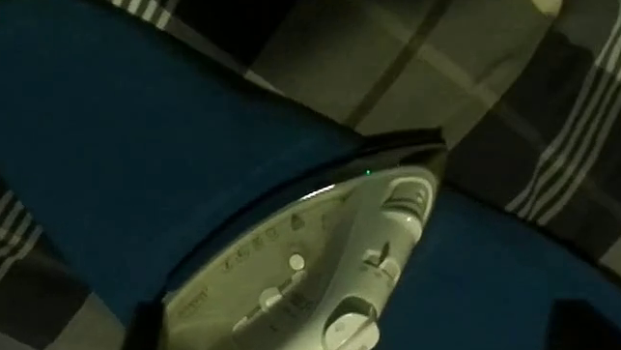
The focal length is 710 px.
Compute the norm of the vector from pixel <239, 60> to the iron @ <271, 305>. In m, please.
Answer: 0.161
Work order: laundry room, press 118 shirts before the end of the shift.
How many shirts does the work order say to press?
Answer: The work order says to press 118 shirts.
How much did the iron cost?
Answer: Can't tell from the photo.
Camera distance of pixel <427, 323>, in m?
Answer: 0.534
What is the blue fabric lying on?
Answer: The blue fabric is lying on a plaid cloth.
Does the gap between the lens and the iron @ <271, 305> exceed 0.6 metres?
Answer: no
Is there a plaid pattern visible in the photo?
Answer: Yes, there is a plaid pattern on the cloth in the background.
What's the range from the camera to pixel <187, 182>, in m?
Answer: 0.483
